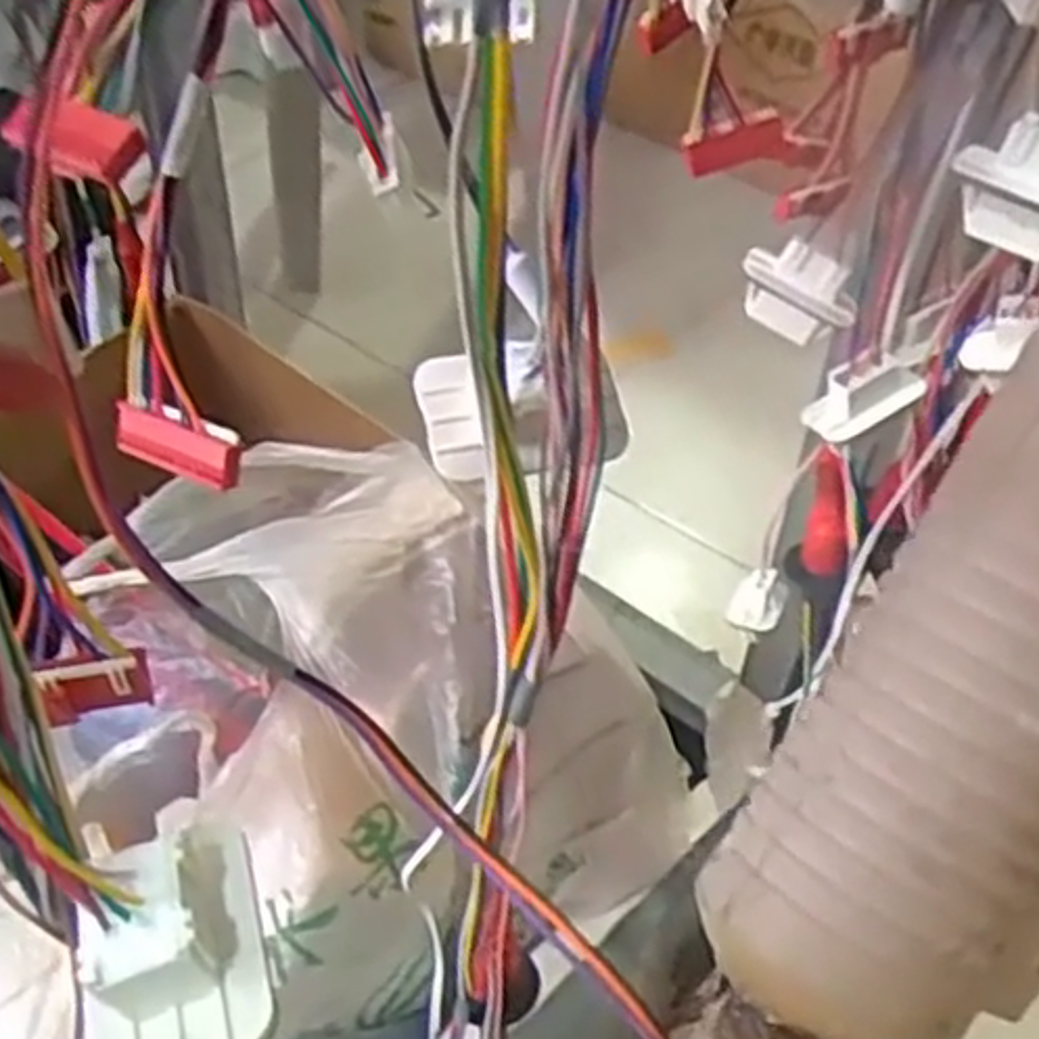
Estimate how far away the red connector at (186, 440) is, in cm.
28.1
